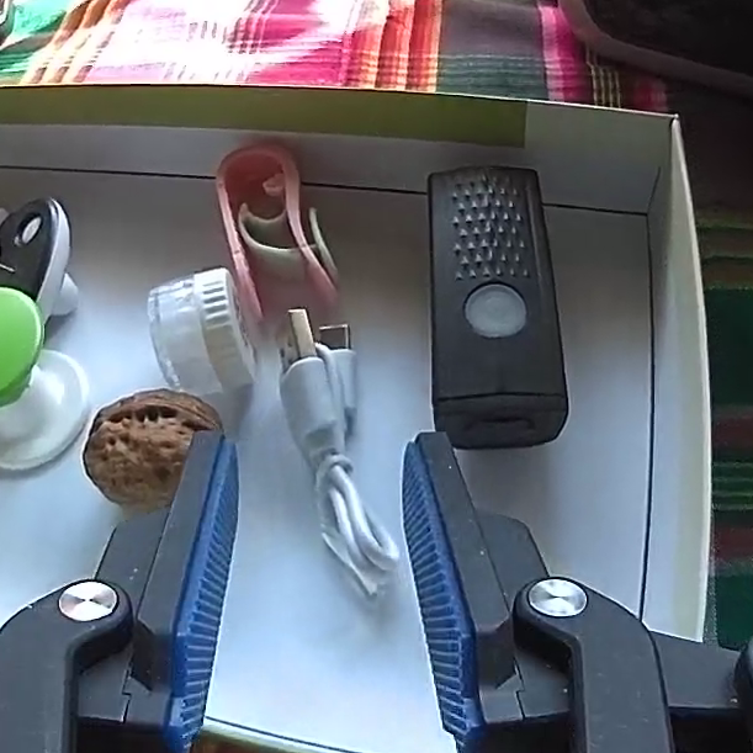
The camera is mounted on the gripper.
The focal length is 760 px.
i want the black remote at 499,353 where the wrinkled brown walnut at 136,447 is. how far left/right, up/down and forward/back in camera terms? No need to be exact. left: 7 centimetres; down: 2 centimetres; back: 0 centimetres
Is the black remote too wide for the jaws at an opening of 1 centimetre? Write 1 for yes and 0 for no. 1
